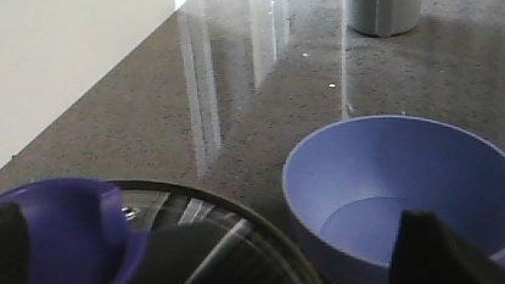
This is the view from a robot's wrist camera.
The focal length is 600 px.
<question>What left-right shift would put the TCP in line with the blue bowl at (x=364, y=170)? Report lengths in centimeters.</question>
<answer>11.5cm right</answer>
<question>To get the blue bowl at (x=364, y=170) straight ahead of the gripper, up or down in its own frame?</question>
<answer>down</answer>
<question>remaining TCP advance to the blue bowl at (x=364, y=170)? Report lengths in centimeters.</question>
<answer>29.5cm</answer>
